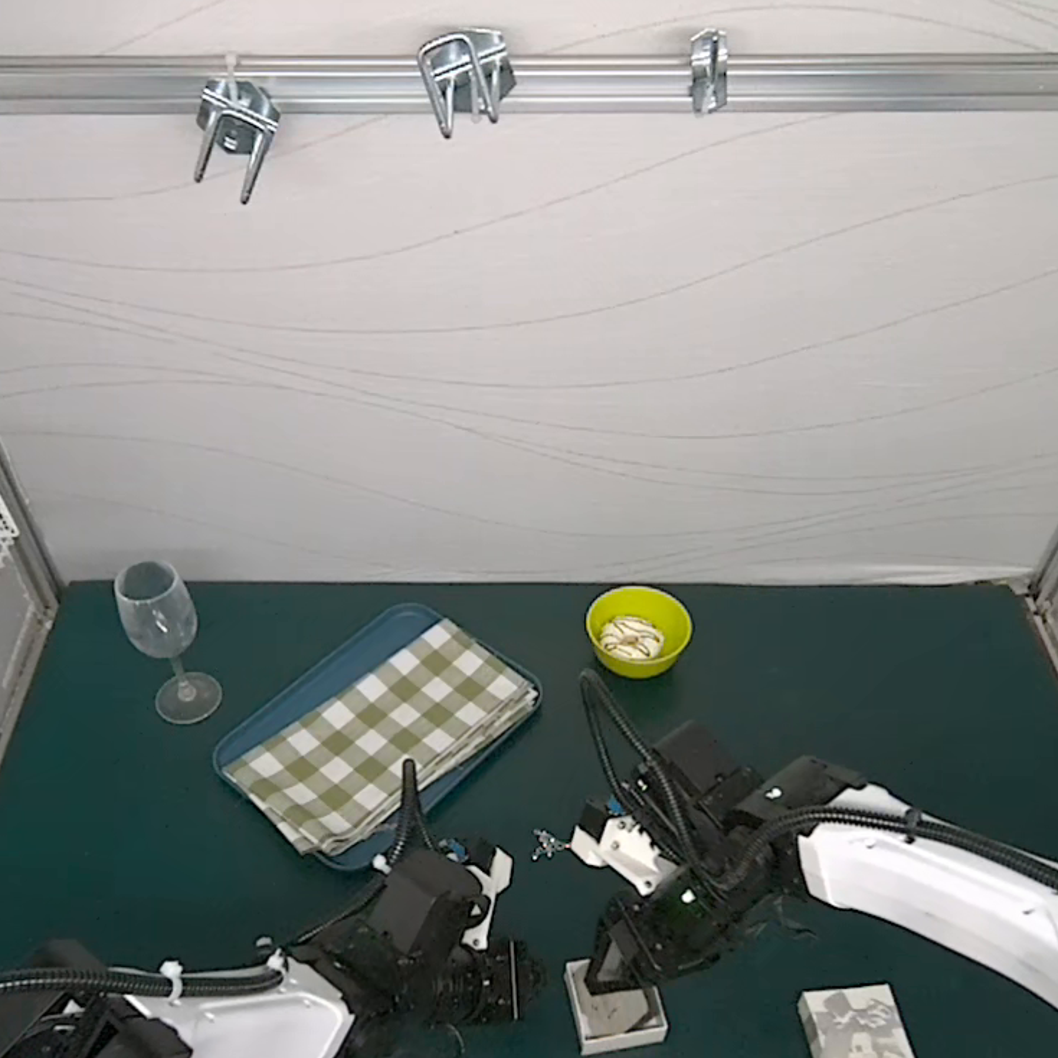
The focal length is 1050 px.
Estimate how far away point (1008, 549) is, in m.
1.24
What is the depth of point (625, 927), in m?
0.76
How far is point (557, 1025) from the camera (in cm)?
90.6
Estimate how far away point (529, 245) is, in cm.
93.8
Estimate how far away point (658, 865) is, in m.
0.80
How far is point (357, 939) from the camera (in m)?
0.73
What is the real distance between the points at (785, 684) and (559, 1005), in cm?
46.9
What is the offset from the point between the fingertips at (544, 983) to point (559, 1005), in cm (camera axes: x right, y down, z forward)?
1.3, 2.3, 1.6
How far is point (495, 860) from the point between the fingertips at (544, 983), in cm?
12.2
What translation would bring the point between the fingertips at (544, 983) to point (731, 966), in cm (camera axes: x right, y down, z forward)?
14.0, -3.9, -9.1
